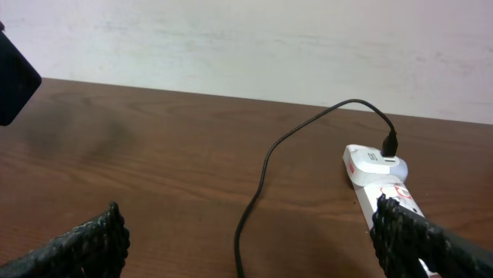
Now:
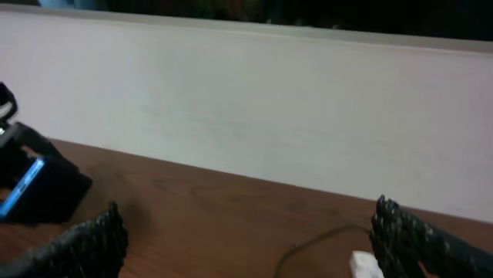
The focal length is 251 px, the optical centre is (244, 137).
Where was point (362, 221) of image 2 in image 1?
[353, 126]
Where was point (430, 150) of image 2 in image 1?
[424, 49]
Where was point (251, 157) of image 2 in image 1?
[234, 75]
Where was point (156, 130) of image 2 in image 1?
[126, 50]
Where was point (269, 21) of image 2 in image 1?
out of view
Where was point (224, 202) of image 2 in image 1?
[206, 117]
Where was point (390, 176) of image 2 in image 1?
[381, 83]
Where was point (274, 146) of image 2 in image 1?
[258, 58]
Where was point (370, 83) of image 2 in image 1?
out of view
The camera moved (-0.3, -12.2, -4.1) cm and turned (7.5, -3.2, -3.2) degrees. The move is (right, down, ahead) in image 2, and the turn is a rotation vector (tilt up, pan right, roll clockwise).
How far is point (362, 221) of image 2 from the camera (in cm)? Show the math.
In image 1: (353, 126)
Lens distortion: small
Corrected for the turn = (353, 126) rotated by (-7.5, 3.2, 3.2) degrees = (370, 166)
Shift in y = 166 - 221 = -55 px
Pixels from centre = 166 - 137 = 29 px
Depth = (focal length · move down - pixels from centre · move ahead) / shift = (251 · (-12.2) - 29 · (-4.1)) / (-55) = (-3062.2 - (-118.9)) / (-55) = -2943.3 / (-55) = 53.5 cm
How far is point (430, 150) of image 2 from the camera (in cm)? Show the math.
In image 1: (424, 49)
Lens distortion: small
Corrected for the turn = (424, 49) rotated by (-7.5, 3.2, 3.2) degrees = (443, 92)
Shift in y = 92 - 150 = -58 px
Pixels from centre = 92 - 137 = -45 px
Depth = (focal length · move down - pixels from centre · move ahead) / shift = (251 · (-12.2) - (-45) · (-4.1)) / (-58) = (-3062.2 - 184.5) / (-58) = -3246.7 / (-58) = 56.0 cm
